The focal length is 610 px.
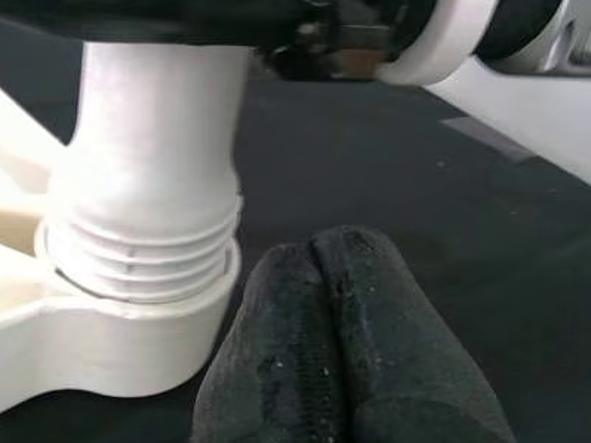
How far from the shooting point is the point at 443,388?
2.45 inches

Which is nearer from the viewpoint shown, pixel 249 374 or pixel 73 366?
pixel 249 374

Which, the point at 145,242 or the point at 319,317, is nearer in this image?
the point at 319,317

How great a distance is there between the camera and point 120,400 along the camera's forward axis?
0.641ft

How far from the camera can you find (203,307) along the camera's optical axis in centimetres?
18.6

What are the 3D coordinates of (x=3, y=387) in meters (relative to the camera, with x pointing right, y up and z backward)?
(-0.087, -0.050, -0.176)

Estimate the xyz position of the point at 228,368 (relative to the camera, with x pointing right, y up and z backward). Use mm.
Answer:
(-7, -16, -66)

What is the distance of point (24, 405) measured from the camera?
18.6cm

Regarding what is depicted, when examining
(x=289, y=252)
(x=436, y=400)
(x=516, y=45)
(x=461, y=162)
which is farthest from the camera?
(x=461, y=162)

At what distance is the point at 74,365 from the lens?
0.18 m

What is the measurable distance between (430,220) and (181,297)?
20.6cm

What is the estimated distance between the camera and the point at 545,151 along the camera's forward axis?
1.599ft

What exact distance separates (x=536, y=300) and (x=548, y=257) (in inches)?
2.13

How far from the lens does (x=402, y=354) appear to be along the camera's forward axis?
65mm

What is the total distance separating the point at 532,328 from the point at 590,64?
0.559 feet

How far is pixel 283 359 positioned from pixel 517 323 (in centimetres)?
25.6

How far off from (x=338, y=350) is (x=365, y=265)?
0.01 m

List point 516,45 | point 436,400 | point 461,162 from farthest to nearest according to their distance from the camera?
point 461,162 > point 516,45 > point 436,400

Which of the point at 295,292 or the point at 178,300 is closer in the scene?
the point at 295,292

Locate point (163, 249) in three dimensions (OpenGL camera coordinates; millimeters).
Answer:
(-37, -8, -167)

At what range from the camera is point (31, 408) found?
0.609ft

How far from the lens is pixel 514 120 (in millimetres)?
500
